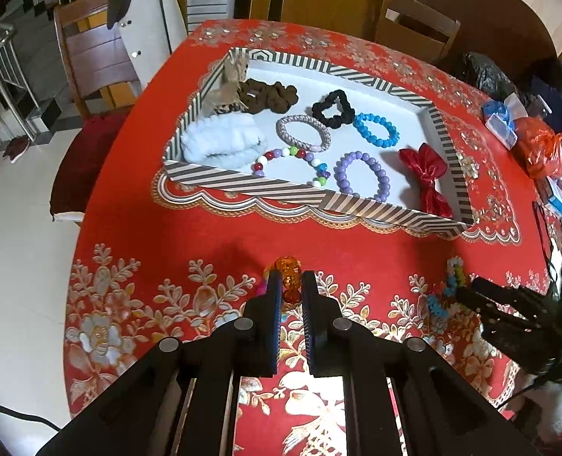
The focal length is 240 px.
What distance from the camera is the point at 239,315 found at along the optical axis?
0.594ft

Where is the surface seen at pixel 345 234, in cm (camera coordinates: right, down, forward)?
(6.1, 0.6, 22.2)

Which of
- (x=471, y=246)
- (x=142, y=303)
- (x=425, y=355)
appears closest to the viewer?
(x=425, y=355)

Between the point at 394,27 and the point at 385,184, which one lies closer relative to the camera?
the point at 385,184

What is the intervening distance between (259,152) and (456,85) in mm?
645

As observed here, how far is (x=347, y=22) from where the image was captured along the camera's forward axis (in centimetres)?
65.5

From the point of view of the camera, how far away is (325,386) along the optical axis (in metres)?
0.166

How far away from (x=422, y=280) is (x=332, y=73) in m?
0.301

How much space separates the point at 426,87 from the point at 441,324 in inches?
18.78

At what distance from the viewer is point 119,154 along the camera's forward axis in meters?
0.223

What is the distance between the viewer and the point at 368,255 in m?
0.217

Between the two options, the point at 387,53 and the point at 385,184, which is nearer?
the point at 385,184

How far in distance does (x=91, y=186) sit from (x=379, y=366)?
75.5cm

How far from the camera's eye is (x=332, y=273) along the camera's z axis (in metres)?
0.205

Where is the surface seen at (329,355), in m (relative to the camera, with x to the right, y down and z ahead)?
(0.015, 0.041, 0.069)

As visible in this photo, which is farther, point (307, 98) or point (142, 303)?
point (307, 98)

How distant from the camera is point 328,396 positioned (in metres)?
0.162

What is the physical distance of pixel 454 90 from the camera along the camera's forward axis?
434 mm

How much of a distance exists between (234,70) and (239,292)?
0.252 metres

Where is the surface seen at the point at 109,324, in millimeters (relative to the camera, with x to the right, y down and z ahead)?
(-150, 84, 158)

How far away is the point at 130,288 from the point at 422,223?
28.5cm

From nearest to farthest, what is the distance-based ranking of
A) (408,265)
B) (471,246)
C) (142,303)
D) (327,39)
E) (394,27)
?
(142,303) < (408,265) < (471,246) < (327,39) < (394,27)

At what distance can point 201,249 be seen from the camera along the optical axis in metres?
0.198
